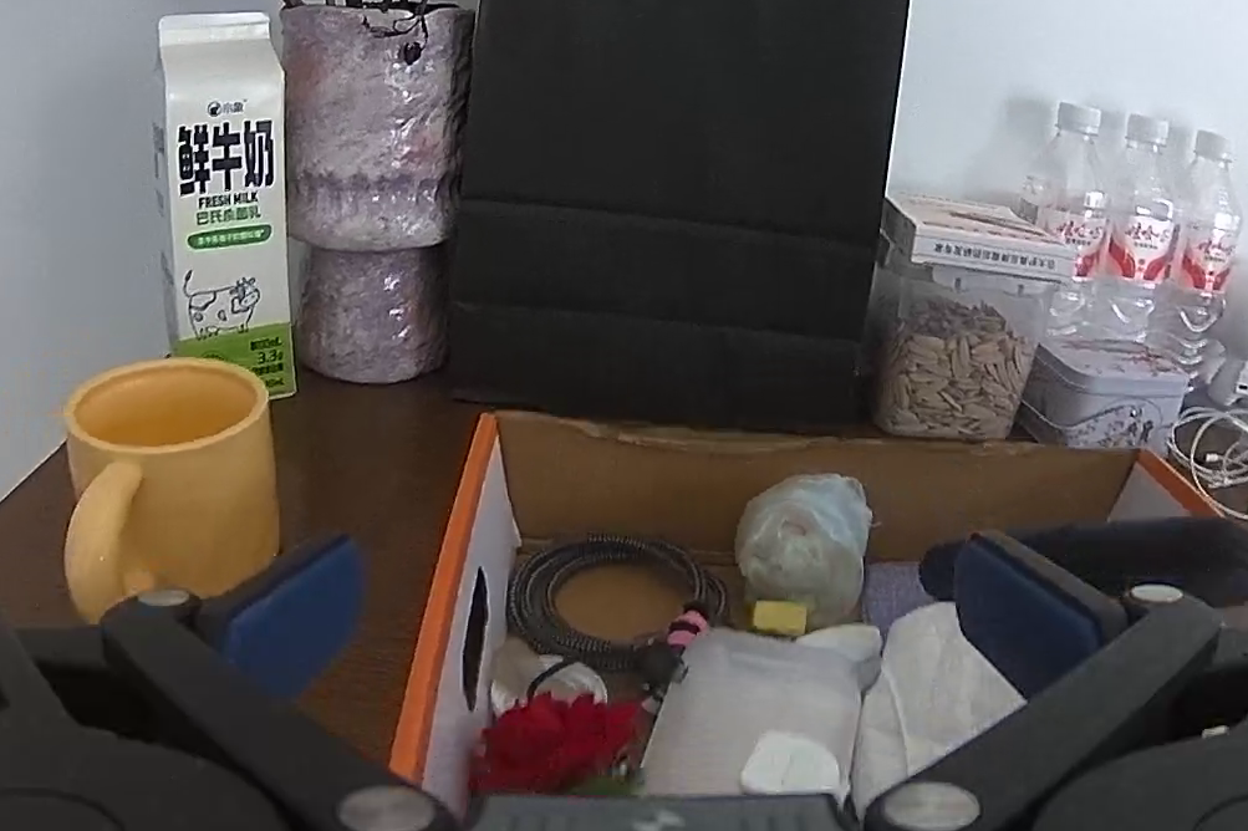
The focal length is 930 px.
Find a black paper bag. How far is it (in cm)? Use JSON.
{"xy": [679, 153], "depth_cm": 53.7}
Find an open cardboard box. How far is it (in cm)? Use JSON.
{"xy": [791, 445], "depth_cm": 40.5}
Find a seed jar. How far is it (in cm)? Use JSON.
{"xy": [953, 338], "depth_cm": 56.0}
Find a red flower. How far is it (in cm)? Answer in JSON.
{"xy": [555, 739], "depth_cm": 24.6}
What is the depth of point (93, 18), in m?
0.598
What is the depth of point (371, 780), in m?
0.062
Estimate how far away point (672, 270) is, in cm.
55.6
